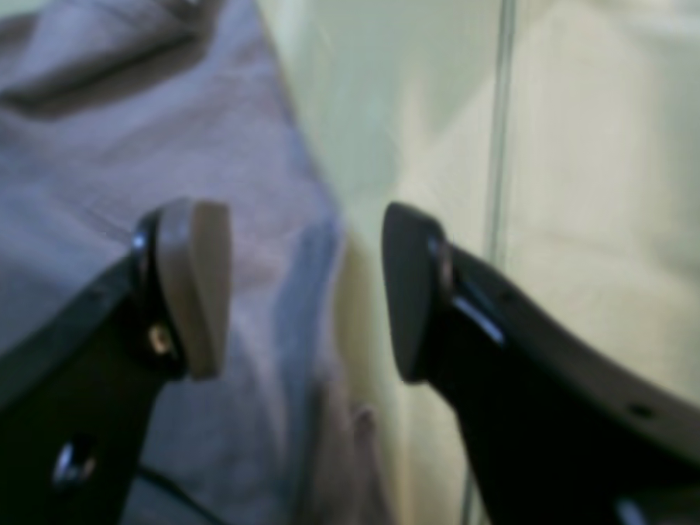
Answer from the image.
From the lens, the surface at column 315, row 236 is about 21 cm away.
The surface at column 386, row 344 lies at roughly 20 cm from the camera.
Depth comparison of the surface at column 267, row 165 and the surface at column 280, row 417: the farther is the surface at column 267, row 165.
